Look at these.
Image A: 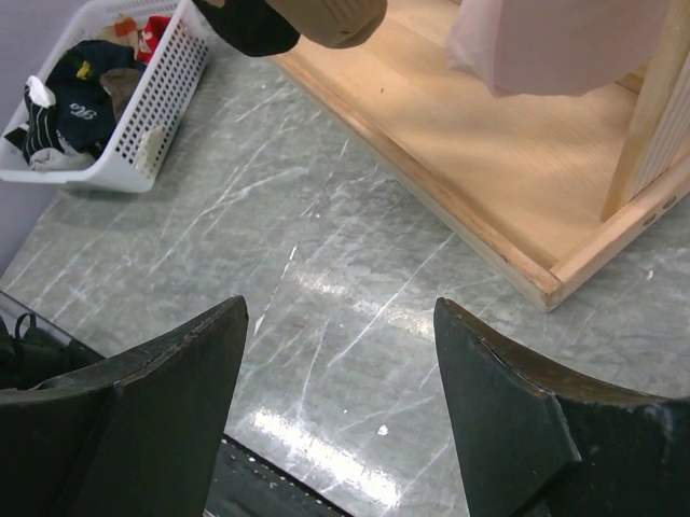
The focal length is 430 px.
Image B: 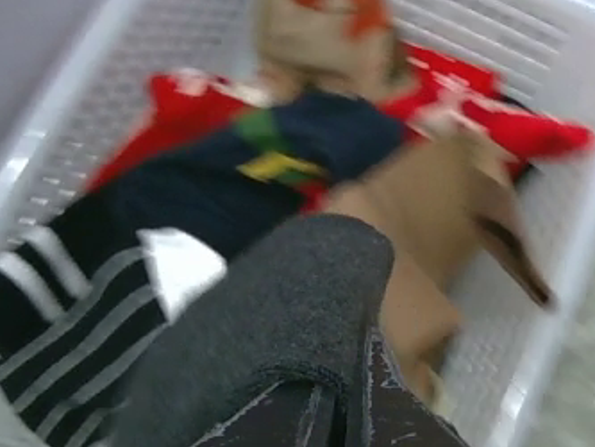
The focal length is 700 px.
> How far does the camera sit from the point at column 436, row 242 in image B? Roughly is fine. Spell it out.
Thirty-two centimetres
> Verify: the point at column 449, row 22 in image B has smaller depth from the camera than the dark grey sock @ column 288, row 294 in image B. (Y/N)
N
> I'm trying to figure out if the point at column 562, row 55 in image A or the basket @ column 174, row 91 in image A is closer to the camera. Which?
The point at column 562, row 55 in image A
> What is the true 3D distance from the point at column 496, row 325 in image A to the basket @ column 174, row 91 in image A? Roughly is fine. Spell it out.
Fifty-five centimetres
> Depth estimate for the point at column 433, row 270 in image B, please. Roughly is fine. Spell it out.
Thirty-two centimetres
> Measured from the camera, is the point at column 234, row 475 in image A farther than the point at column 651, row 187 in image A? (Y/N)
Y
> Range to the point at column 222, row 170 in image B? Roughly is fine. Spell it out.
Thirty-three centimetres
